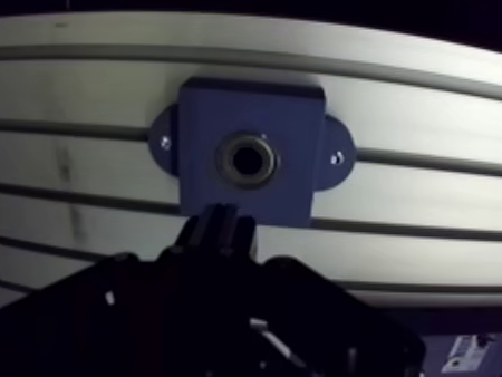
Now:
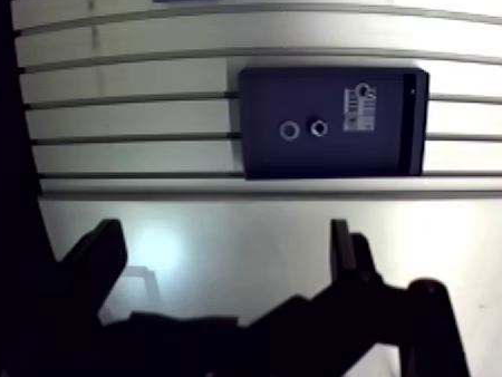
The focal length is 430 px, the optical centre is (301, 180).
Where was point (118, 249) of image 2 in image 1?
moved
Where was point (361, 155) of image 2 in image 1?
out of view
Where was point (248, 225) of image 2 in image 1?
out of view
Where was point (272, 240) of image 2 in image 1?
out of view
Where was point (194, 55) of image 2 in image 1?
hidden
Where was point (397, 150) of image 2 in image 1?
out of view
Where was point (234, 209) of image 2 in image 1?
out of view
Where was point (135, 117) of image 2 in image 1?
hidden
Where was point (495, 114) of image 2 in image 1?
out of view
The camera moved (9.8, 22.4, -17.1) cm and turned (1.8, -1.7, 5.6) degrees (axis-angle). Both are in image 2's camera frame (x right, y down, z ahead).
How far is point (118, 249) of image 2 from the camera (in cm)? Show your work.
In image 1: it moved, so can't triangulate
Depth by eye ≈ 16.2 cm
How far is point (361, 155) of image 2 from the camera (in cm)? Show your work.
In image 1: out of view, so can't triangulate
Depth by eye ≈ 50.8 cm
